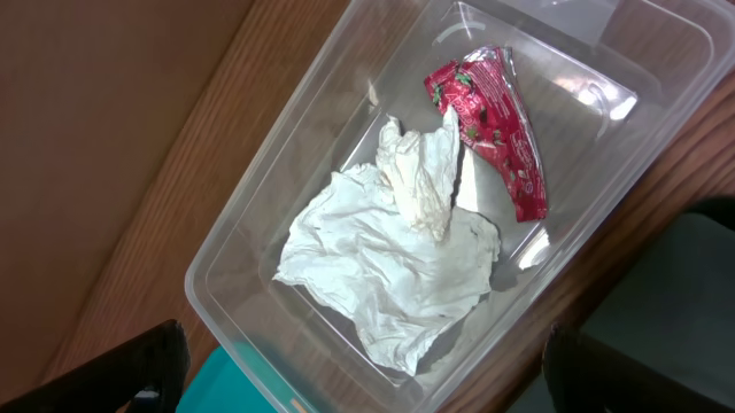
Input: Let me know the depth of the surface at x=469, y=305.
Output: 28.6 cm
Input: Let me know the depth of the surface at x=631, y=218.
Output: 25.7 cm
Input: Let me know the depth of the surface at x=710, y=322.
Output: 22.7 cm
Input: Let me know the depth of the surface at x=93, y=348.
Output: 47.5 cm
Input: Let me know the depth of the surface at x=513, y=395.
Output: 28.5 cm
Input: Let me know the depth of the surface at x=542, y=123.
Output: 28.1 cm
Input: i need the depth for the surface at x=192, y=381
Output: 40.8 cm
